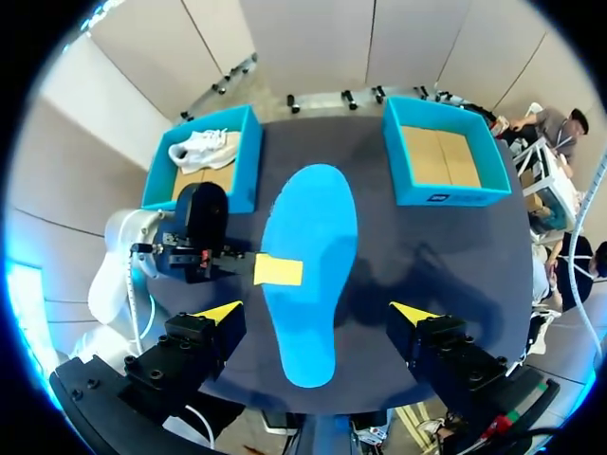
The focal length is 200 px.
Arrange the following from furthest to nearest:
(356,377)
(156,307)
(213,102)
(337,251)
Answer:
(213,102)
(356,377)
(156,307)
(337,251)

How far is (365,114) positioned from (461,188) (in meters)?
1.451

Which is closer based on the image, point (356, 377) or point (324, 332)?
point (324, 332)

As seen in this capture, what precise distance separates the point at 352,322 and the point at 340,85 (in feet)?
5.666

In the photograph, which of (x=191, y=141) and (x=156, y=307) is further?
(x=191, y=141)

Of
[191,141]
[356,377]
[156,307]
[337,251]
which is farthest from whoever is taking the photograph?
[191,141]

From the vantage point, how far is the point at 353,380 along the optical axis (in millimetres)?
451

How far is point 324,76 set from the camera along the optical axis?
1.235 m

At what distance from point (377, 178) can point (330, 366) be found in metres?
0.505

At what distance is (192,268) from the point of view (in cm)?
16.4

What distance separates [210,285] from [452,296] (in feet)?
2.399

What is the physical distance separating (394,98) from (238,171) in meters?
0.476

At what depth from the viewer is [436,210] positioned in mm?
520

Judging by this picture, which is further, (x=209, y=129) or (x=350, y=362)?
(x=209, y=129)

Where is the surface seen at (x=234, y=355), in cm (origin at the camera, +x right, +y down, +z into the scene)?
(-25.0, 37.4, 48.9)

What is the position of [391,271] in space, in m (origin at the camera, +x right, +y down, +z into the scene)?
(0.199, 0.102, 0.503)

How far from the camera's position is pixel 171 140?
0.533 meters

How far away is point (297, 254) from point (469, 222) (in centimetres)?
60.3

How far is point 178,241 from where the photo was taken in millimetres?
165

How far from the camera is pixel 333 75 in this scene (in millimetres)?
1226

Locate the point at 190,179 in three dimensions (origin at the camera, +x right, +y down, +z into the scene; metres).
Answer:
(-0.459, -0.195, 0.603)

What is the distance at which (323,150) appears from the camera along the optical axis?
58.1 cm

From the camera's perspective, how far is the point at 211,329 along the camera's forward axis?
0.069 m
